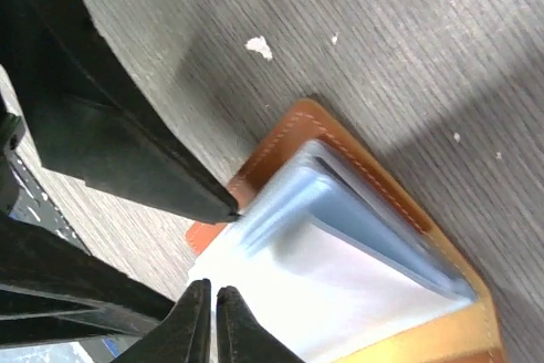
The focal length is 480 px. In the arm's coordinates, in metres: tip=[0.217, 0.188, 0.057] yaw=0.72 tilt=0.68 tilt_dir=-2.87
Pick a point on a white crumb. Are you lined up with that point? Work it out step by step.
White crumb: at (255, 44)
Going straight down, the gripper lands at: (264, 247)
Error right in the picture ≈ -0.019 m
Error up in the picture ≈ 0.063 m
Picture right, in the arm's axes = (cos(yaw), sin(yaw)) = (cos(0.72), sin(0.72)) = (0.752, 0.659)
Picture up, in the arm's axes = (-sin(yaw), cos(yaw)) = (-0.659, 0.752)
Move = error right × picture right + error up × picture up = -0.019 × (0.752, 0.659) + 0.063 × (-0.659, 0.752) = (-0.056, 0.035) m
Target = tip + move = (0.217, 0.188) + (-0.056, 0.035) = (0.161, 0.223) m
Length of the move = √((-0.056)² + 0.035²) = 0.066 m
Lined up (within 0.02 m)? 0.066 ≥ 0.02, so no
